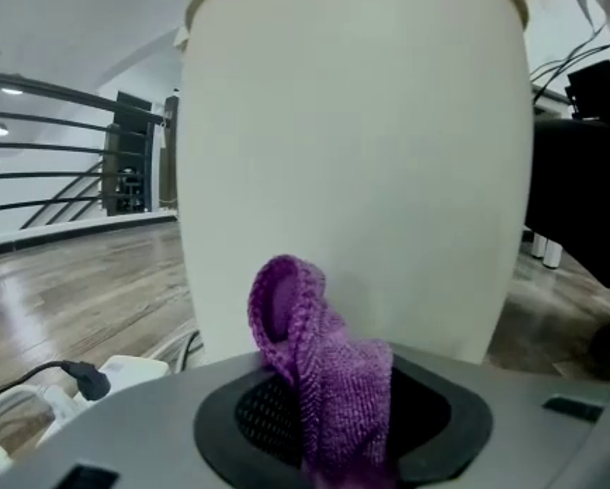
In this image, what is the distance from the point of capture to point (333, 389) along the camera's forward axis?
6.9 centimetres

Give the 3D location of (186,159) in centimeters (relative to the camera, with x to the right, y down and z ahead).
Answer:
(-7.7, -5.3, 12.5)

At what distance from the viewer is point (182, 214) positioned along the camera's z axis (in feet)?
0.439

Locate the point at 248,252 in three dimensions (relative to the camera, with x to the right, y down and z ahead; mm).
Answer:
(-32, 4, 120)

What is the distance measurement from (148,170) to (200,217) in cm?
230.2

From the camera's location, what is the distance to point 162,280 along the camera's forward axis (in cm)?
52.7

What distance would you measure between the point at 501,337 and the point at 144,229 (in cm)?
193.7

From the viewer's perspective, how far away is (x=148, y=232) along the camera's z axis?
4.272ft

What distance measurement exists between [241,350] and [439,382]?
0.123 metres

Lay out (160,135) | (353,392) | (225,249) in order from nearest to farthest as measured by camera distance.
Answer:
(353,392) < (225,249) < (160,135)

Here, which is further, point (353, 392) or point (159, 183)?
point (159, 183)

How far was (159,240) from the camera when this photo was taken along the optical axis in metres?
1.029

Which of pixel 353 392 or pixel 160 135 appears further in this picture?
pixel 160 135

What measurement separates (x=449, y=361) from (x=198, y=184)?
0.527 feet

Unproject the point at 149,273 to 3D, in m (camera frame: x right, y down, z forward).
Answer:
(-0.459, 0.085, 0.570)

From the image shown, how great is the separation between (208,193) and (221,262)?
4.2 cm

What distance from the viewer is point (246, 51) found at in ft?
0.321

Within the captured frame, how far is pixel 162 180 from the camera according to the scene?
192.6 cm

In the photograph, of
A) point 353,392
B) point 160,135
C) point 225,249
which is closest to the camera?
point 353,392

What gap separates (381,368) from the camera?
0.234ft

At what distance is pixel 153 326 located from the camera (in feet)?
1.067

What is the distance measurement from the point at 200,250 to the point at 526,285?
30.35 inches

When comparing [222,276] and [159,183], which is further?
[159,183]
